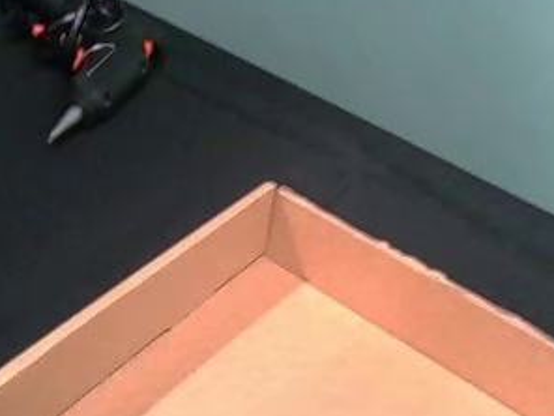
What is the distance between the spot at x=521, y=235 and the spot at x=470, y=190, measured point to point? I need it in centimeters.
3.8 centimeters.
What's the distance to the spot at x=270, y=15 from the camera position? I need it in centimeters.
82.3 centimeters.
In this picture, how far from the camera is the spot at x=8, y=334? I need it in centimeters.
28.6 centimeters.
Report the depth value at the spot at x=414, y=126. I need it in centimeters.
77.0 centimeters.
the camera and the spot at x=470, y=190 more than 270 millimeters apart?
Yes.
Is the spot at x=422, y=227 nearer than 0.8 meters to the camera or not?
Yes.
